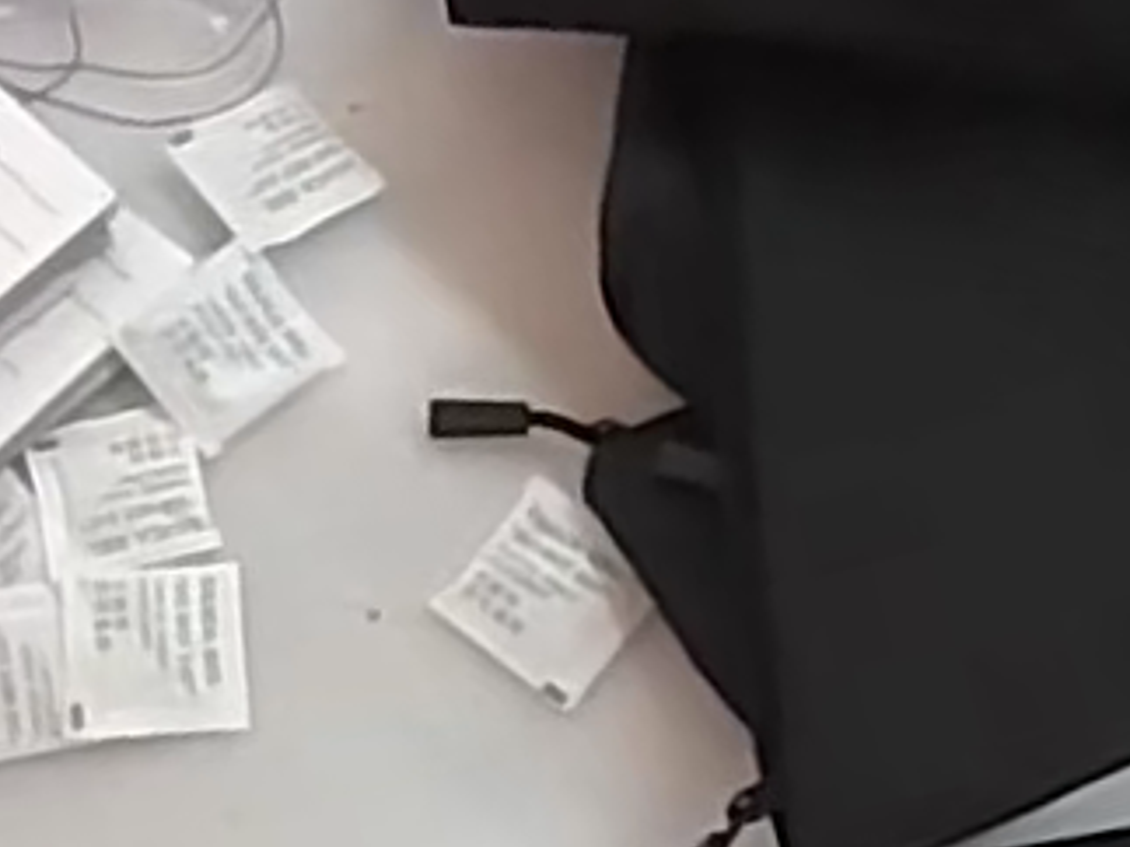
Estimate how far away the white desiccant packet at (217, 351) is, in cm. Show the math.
Opposite edges: (160, 410), (298, 298)
Real size ≈ 4.2 cm
Apparent size = √((298 − 160)² + (410 − 298)²) = 178 px
Focal length ≈ 2070 px
Distance from the camera = focal length × real size / apparent size = 2070 × 4.2 / 178 = 48.8 cm
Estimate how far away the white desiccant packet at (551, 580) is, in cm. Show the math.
Opposite edges: (483, 541), (621, 654)
Real size ≈ 4.0 cm
Apparent size = √((621 − 483)² + (654 − 541)²) = 178 px
Distance from the camera = focal length × real size / apparent size = 2070 × 4.0 / 178 = 46.5 cm
